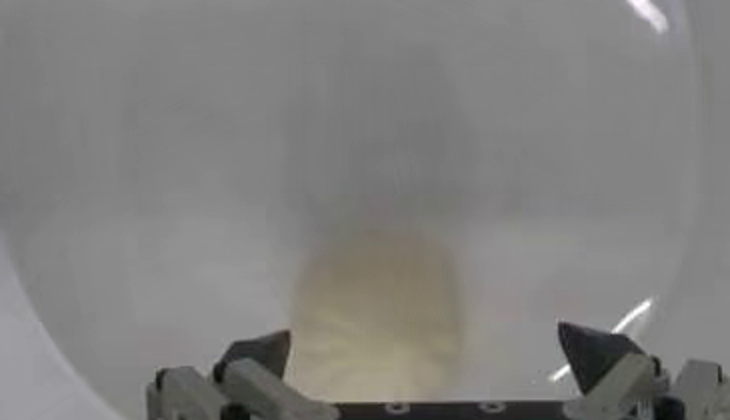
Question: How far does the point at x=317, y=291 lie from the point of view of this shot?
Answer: 29.6 cm.

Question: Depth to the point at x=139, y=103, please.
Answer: 26.5 cm.

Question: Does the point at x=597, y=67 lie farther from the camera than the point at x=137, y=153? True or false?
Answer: True.

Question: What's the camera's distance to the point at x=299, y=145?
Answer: 28.7 cm.

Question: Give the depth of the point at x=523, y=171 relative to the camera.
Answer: 31.2 cm.

